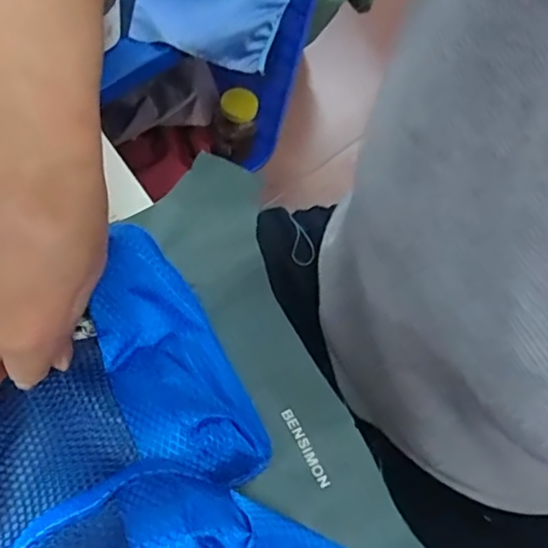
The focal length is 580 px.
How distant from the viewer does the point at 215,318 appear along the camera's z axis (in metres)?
0.29

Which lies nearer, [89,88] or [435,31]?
[89,88]

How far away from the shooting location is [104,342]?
0.27 meters

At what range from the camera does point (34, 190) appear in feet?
0.61

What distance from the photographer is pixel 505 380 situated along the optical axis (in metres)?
0.26

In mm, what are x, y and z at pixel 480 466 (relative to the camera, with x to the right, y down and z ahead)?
(126, 122, 380)

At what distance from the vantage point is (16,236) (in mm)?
184

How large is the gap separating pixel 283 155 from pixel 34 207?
4.241 ft

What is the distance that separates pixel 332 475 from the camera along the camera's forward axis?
10.74 inches

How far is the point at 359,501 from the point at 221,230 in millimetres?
160

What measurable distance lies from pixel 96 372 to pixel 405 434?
23.3 cm

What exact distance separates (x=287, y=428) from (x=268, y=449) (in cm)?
1.5

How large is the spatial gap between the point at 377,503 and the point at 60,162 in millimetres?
205

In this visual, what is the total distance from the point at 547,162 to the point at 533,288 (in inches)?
1.79

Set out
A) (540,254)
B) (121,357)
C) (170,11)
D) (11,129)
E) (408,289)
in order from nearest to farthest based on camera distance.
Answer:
(11,129), (540,254), (121,357), (408,289), (170,11)

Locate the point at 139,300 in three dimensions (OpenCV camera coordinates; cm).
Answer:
(-6.6, 1.3, 27.4)

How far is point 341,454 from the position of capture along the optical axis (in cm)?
27.8

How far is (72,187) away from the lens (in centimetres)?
19.3

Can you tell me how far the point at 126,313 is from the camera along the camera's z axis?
27.2 cm

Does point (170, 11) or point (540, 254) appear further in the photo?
point (170, 11)

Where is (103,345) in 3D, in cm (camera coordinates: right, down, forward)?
(-8.2, 3.4, 26.6)

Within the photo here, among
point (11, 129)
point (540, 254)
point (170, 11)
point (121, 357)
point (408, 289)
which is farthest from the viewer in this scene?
point (170, 11)

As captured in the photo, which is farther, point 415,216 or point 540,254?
point 415,216
